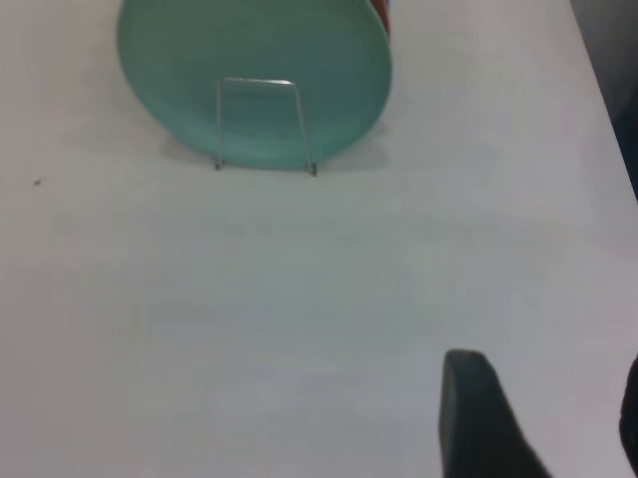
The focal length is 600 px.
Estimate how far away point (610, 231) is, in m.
0.510
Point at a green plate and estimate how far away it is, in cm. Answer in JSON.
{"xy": [254, 50], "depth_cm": 49.0}
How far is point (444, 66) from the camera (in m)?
0.608
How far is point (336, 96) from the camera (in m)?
0.511
